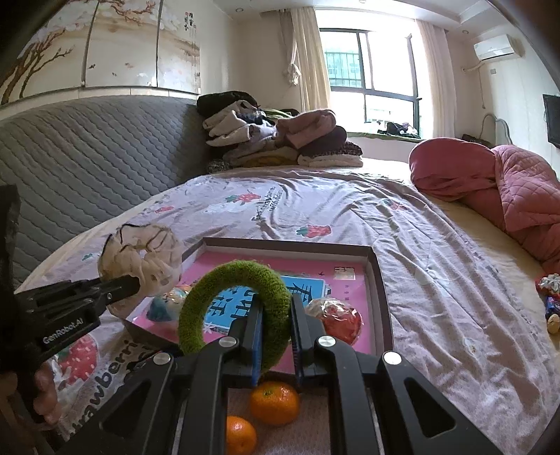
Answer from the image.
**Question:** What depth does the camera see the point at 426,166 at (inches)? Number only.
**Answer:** 25.1

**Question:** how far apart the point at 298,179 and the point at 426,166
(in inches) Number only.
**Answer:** 20.7

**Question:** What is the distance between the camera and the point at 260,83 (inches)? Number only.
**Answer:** 88.2

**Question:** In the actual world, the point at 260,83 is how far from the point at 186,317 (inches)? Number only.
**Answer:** 119.7

